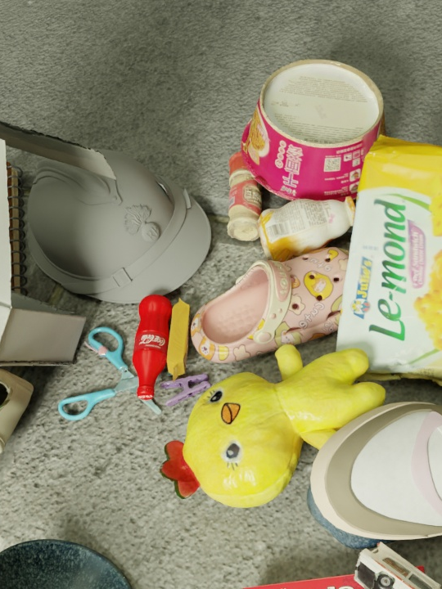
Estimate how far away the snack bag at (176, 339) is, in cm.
79.2
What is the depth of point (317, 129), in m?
0.815
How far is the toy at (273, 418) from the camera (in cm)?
68.0
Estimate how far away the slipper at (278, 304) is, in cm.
76.9
